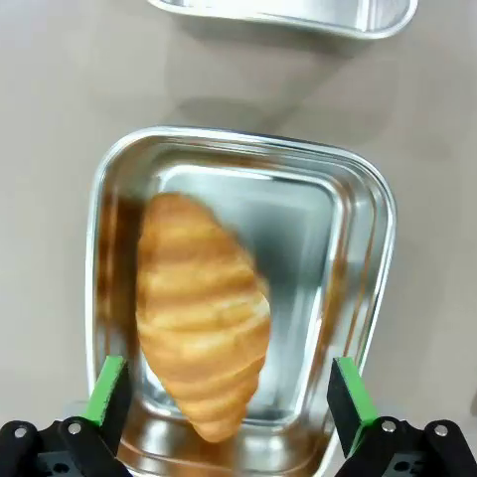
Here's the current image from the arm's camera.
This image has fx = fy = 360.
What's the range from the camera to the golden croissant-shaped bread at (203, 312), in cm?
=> Roughly 16.3 centimeters.
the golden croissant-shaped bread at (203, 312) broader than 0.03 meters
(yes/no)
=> yes
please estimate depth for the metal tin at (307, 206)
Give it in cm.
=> About 18.6 centimeters from the camera.
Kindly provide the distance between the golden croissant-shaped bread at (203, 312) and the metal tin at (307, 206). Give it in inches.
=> Approximately 3.0 inches.
